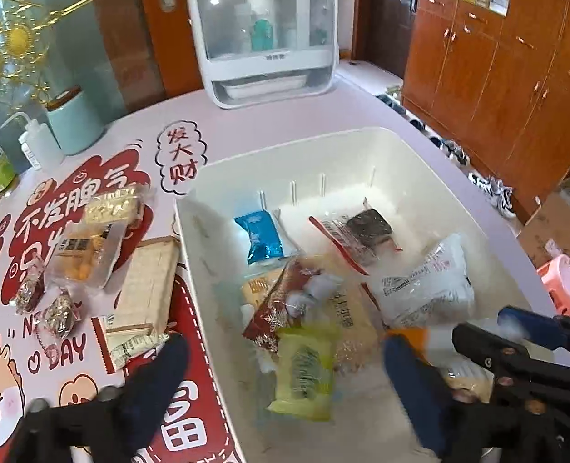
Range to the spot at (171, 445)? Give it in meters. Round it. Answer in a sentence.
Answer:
The spot at (171, 445) lies at roughly 0.18 meters from the camera.
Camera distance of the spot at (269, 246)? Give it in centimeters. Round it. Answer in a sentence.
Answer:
The depth of the spot at (269, 246) is 27 centimeters.
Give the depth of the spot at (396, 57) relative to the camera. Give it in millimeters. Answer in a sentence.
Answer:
Looking through the camera, the spot at (396, 57) is about 2289 millimeters away.
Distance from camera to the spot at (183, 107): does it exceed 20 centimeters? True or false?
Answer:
true
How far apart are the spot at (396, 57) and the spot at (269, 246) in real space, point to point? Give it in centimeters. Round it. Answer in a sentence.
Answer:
A string stretched from the spot at (396, 57) to the spot at (269, 246) would measure 295 centimeters.
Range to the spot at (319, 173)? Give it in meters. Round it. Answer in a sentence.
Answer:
The distance between the lens and the spot at (319, 173) is 0.31 meters.
